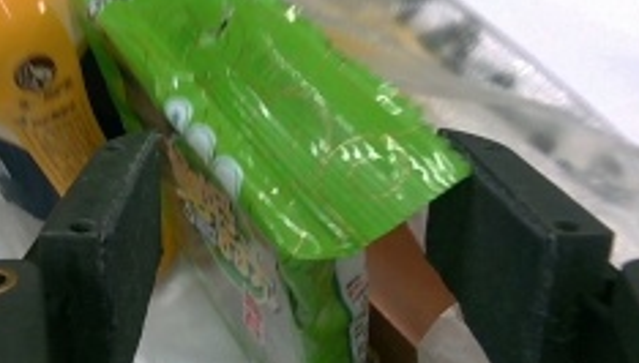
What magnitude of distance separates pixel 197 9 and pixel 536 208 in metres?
0.084

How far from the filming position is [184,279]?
0.234m

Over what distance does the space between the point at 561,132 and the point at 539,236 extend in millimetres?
218

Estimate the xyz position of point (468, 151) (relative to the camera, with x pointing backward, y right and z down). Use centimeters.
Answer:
(-9.4, 2.2, -0.5)

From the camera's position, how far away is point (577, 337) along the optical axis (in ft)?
0.257

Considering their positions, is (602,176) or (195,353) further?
(602,176)

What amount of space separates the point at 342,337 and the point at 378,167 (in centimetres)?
5.5

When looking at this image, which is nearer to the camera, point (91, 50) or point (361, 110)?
point (361, 110)

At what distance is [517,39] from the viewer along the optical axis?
0.325m

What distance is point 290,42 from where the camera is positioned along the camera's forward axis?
0.100m

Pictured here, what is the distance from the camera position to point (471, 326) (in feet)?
0.305

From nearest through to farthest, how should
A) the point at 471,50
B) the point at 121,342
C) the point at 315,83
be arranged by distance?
the point at 121,342, the point at 315,83, the point at 471,50

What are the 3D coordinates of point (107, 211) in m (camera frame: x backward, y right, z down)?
(-0.073, -0.027, 0.004)

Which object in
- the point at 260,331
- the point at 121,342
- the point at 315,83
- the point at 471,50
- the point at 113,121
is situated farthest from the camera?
the point at 471,50

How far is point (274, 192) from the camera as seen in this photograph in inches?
3.60

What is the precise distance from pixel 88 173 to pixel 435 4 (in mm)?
310

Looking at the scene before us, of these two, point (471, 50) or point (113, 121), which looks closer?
point (113, 121)

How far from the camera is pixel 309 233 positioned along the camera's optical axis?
0.271 ft

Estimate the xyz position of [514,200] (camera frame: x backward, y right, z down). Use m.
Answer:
(-0.081, 0.025, 0.002)

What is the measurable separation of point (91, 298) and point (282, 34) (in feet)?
0.177

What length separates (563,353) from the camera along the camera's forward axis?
0.261ft

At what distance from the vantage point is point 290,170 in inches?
3.85

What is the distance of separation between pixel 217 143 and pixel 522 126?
0.210 metres
